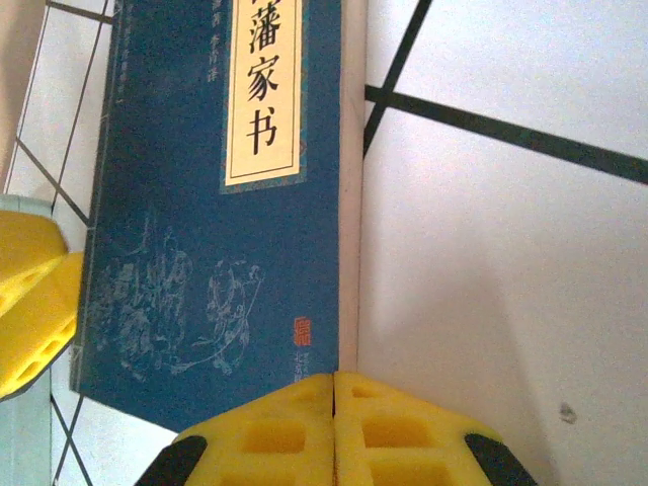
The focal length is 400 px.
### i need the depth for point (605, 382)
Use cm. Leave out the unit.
6.9

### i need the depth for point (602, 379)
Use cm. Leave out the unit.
6.9

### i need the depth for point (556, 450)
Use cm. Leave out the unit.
7.3

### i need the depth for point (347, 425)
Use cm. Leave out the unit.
6.6

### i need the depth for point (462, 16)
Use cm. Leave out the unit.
9.0

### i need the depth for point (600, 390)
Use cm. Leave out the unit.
6.9

